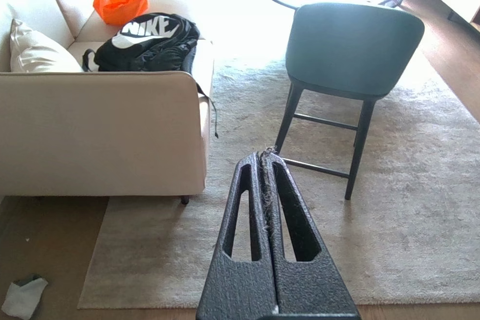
The real-world width of the cloth at (24, 297) is close to 0.115 metres.
The depth of the cloth at (24, 297) is 1.069 metres.
